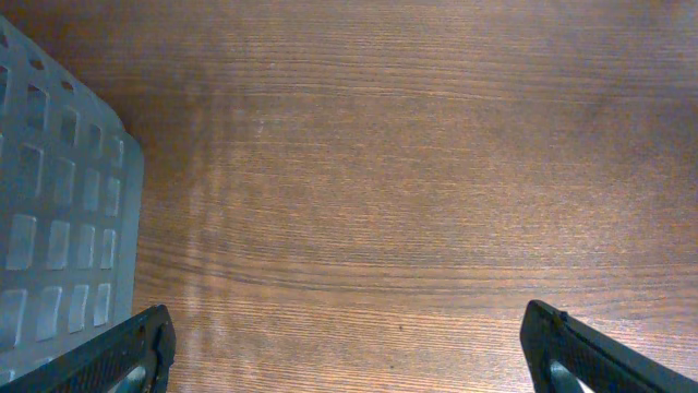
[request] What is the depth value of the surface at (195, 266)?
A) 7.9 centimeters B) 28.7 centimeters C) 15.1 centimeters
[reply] B
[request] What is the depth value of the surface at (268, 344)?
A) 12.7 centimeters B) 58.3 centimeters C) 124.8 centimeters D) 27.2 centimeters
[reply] D
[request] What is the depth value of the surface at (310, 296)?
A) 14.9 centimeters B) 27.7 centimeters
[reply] B
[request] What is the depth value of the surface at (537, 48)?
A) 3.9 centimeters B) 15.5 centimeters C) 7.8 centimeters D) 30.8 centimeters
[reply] D
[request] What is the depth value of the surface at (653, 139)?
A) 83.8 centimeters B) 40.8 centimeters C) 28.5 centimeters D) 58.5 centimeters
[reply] C
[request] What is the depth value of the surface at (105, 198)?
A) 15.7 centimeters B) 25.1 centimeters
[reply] B
